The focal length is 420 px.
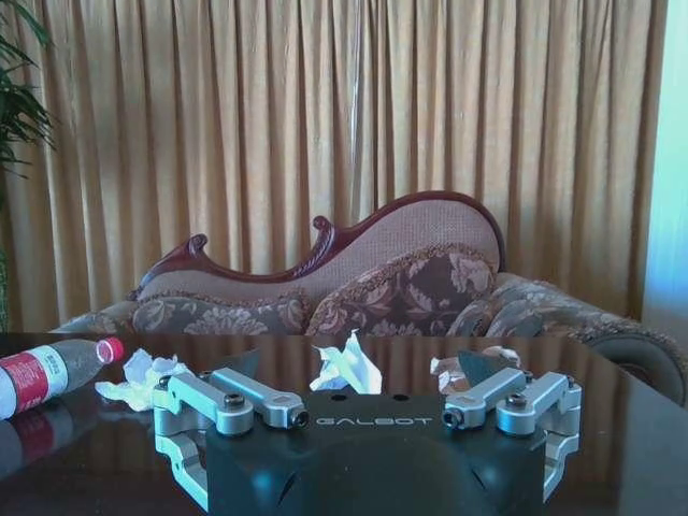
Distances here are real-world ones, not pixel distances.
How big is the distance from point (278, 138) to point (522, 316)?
1729mm

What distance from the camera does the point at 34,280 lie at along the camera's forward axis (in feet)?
8.200

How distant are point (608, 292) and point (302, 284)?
1.792 m

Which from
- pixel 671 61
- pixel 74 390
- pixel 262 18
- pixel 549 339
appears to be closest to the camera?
pixel 74 390

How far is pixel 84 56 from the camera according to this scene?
2332 mm

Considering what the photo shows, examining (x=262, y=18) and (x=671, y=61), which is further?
(x=262, y=18)

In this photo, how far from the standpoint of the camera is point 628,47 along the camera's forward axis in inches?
88.95

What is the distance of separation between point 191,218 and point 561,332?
2.044m

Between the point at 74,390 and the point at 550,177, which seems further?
the point at 550,177

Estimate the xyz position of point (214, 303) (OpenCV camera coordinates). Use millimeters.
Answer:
(-508, 175, 1709)

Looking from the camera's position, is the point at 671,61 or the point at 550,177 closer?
the point at 671,61

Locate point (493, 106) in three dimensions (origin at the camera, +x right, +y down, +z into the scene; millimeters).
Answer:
(859, -856, 2326)

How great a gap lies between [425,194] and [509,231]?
2.650 ft

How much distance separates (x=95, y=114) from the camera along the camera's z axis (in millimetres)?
2376

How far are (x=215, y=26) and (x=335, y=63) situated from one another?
2.288 ft

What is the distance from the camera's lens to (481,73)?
231.1 cm

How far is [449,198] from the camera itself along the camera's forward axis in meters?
1.836

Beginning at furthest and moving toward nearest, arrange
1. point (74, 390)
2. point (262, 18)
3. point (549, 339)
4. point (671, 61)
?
point (262, 18) > point (671, 61) > point (549, 339) > point (74, 390)

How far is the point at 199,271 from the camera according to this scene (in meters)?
1.902

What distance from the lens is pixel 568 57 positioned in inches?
89.68

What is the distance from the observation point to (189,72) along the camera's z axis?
233.5 centimetres

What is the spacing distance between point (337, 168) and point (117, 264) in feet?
4.703

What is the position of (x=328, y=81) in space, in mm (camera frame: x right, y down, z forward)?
(-61, -985, 2297)
